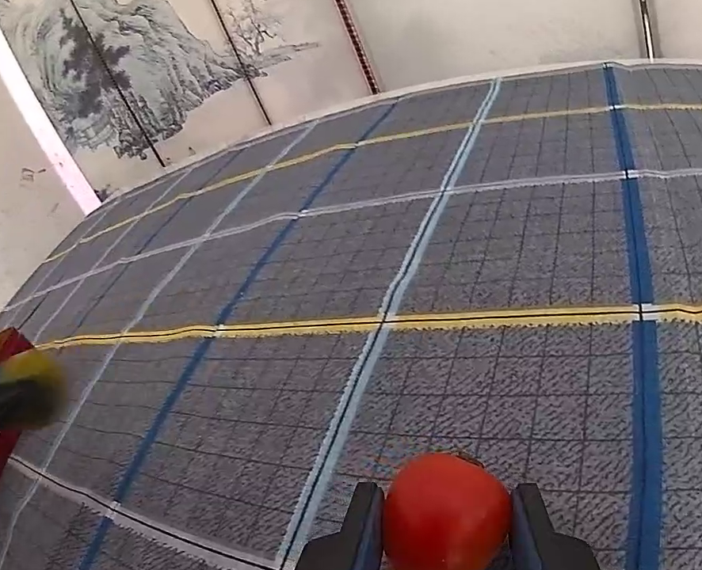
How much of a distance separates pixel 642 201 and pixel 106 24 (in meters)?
1.613

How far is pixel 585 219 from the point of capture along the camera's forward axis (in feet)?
0.695

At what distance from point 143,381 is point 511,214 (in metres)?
0.222

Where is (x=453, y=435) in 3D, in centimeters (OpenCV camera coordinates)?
(3.3, 4.9, 15.0)

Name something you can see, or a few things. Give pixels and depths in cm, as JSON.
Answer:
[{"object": "red fruit", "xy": [446, 520], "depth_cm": 9.4}]

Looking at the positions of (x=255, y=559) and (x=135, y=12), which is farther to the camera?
(x=135, y=12)

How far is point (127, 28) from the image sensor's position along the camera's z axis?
124.0cm

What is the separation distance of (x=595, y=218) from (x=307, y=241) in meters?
0.168

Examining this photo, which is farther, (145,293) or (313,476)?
(145,293)

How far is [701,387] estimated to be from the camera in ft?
0.399

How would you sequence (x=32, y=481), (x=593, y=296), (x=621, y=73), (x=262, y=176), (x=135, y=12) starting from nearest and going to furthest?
(x=593, y=296), (x=32, y=481), (x=621, y=73), (x=262, y=176), (x=135, y=12)

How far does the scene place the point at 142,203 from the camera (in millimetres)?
637

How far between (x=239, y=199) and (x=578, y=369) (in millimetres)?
351

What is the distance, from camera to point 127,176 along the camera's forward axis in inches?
66.61

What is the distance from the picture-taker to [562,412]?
13.9cm

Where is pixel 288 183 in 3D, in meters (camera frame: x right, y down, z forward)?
(-0.054, -0.086, 0.405)

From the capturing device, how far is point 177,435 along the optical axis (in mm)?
211

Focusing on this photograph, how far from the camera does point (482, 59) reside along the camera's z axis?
77.5cm
